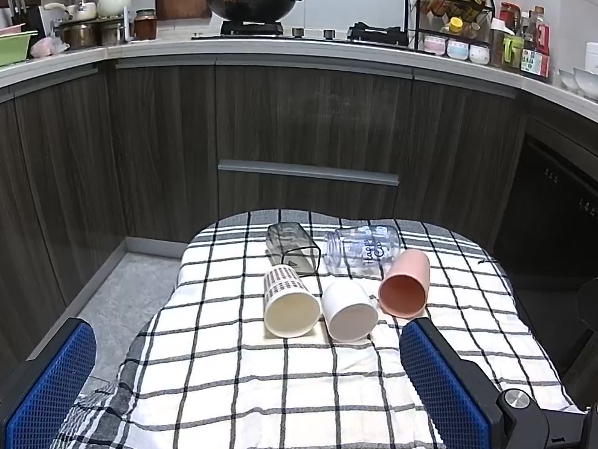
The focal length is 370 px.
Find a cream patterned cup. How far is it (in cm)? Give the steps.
Position in the image: (290, 310)
Edges: (263, 300), (318, 300)
Span in the image = 318 - 263 = 55 px
Actual span: about 7.1 cm
Depth = focal length * actual span / span in the image = 370 * 7.1 / 55 = 47.8 cm
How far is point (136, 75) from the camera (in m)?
1.123
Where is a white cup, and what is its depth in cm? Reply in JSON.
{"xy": [349, 316], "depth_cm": 44.8}
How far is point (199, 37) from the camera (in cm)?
112.9
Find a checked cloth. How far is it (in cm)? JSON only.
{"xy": [252, 440], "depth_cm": 33.6}
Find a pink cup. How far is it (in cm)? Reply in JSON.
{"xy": [403, 292], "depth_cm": 51.1}
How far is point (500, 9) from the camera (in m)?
1.107
